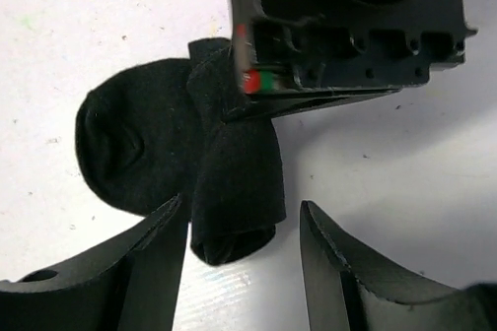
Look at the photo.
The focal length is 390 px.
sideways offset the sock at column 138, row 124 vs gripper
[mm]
left 61 millimeters
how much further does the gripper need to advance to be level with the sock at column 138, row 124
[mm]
about 69 millimeters
